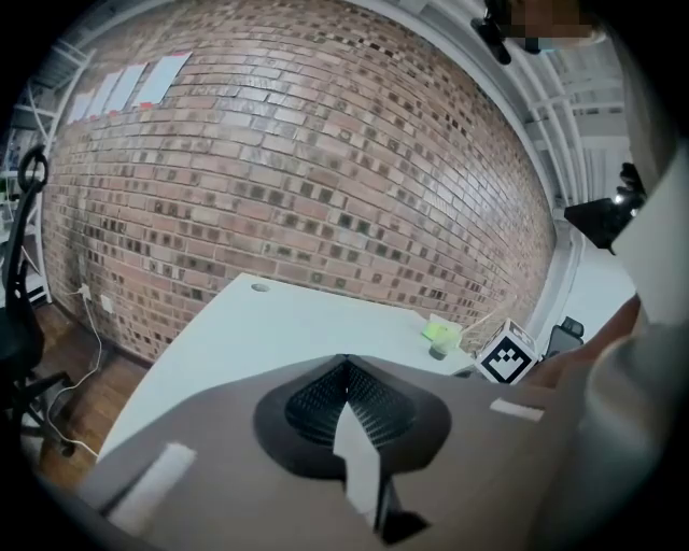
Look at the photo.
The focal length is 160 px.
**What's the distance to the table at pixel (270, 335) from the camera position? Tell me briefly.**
From where the picture was taken, the table at pixel (270, 335) is about 30.5 centimetres away.

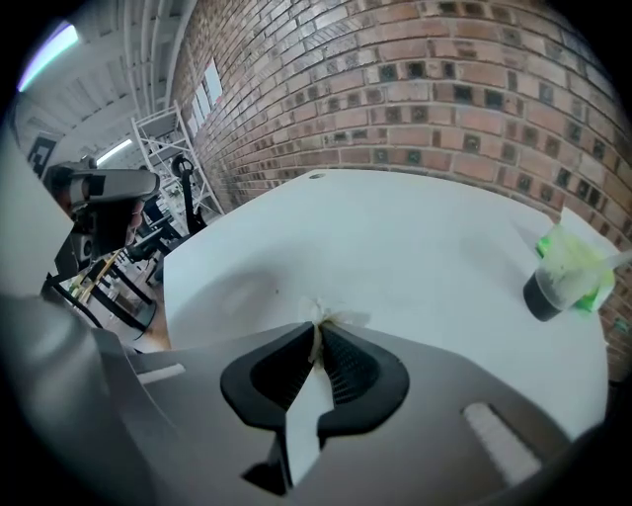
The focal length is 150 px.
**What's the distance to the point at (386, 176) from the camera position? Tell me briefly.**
From where the picture was taken, the point at (386, 176) is about 36.9 centimetres away.

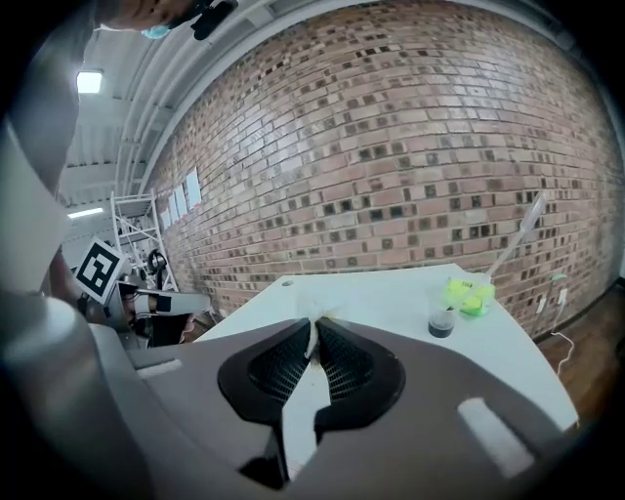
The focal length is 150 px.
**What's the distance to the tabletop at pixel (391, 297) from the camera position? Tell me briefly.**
From where the picture was taken, the tabletop at pixel (391, 297) is about 38.7 centimetres away.

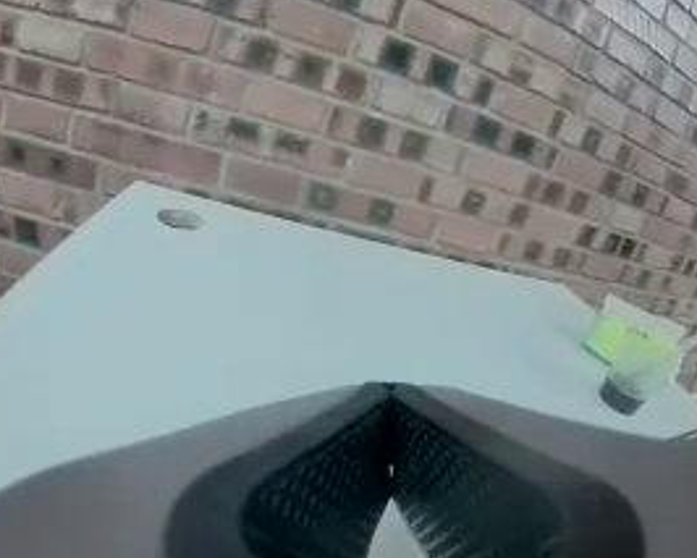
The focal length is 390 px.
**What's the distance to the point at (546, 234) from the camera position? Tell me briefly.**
From where the picture was taken, the point at (546, 234) is about 70.2 centimetres away.

